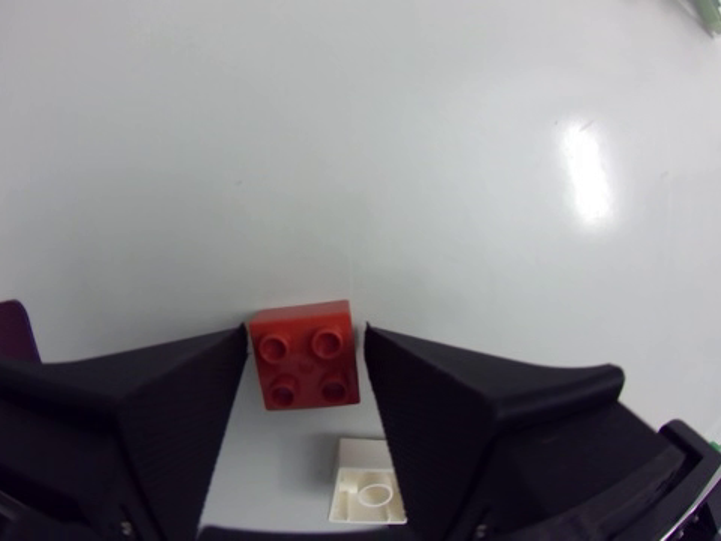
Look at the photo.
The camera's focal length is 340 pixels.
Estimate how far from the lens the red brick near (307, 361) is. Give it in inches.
The red brick near (307, 361) sits 3.9 in from the camera.

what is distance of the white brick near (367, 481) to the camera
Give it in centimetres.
The white brick near (367, 481) has a depth from the camera of 10.7 cm.

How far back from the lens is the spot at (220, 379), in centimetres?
The spot at (220, 379) has a depth from the camera of 8.1 cm.

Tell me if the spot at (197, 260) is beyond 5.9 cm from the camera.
yes

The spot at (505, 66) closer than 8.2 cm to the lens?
no

